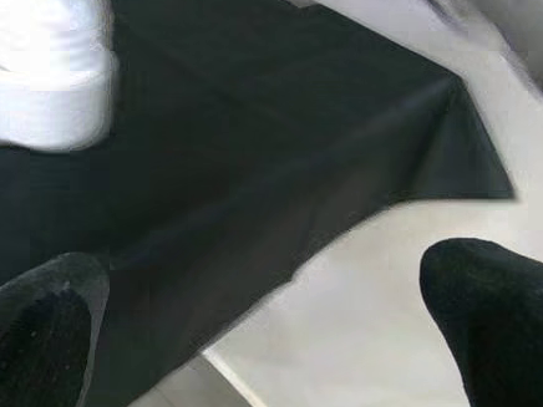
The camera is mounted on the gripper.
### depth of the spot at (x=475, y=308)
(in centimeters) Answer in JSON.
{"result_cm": 8.5}

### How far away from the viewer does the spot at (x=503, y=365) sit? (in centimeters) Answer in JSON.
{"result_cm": 7.7}

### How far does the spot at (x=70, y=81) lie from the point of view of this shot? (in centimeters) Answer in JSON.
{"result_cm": 22.0}

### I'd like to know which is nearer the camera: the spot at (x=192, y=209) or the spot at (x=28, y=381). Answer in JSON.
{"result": "spot at (x=28, y=381)"}

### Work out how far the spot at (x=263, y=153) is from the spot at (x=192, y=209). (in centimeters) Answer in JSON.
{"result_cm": 7.0}

